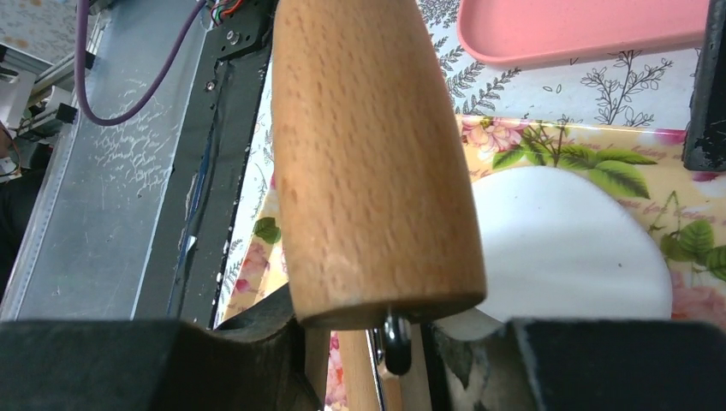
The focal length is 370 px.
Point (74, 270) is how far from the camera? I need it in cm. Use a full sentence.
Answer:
Relative to the camera, point (74, 270) sits at a depth of 47.5 centimeters.
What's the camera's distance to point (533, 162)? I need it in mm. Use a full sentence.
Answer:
The depth of point (533, 162) is 184 millimeters.
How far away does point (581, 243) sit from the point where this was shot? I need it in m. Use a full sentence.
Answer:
Seen from the camera, point (581, 243) lies at a depth of 0.157 meters.
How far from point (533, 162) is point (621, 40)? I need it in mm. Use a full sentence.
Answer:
A straight line from point (621, 40) to point (533, 162) would be 67 millimeters long.
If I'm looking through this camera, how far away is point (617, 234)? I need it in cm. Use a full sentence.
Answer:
Seen from the camera, point (617, 234) lies at a depth of 15.2 centimeters.
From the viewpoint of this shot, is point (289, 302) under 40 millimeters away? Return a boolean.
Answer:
false
